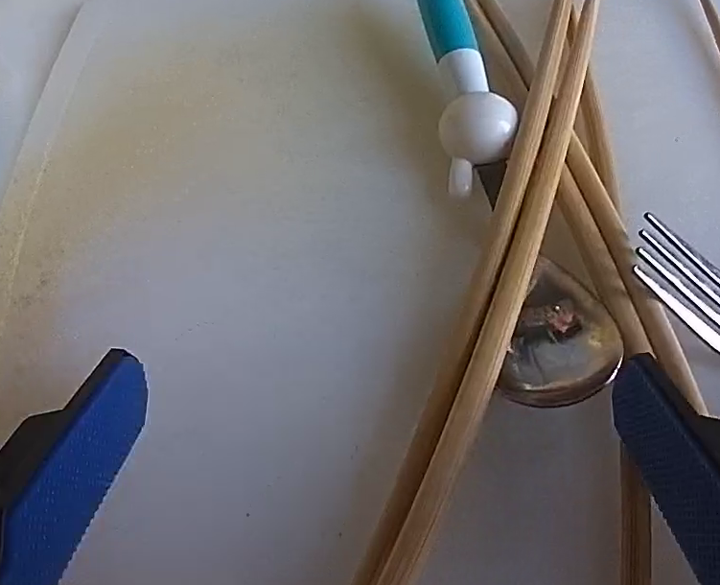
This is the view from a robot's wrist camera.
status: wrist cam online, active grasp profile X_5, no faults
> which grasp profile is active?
X_5
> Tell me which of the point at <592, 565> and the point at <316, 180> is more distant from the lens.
The point at <316, 180>
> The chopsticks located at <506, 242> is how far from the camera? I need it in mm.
136 millimeters
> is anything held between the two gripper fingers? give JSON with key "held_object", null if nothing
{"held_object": null}
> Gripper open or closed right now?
Open
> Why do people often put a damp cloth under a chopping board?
It keeps the board from sliding around while they cut.
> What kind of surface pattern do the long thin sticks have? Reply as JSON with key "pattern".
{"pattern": "wood grain"}
